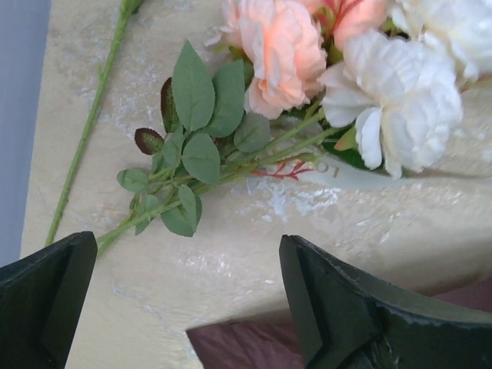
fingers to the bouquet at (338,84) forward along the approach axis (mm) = 69
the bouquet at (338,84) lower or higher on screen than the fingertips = higher
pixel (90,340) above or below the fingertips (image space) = below
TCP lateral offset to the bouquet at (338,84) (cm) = 8 right
